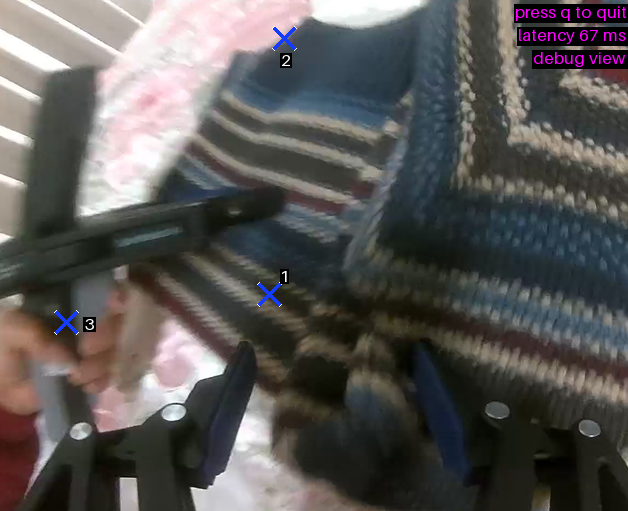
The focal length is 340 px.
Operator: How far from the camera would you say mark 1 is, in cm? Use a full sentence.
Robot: From the look of it, mark 1 is 19.5 cm from the camera.
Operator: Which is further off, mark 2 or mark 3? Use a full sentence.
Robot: In terms of distance to the camera, between mark 2 and mark 3 the larger belongs to mark 2.
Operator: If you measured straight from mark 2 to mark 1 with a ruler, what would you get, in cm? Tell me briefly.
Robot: The 3D distance between mark 2 and mark 1 comes to 23.4 cm.
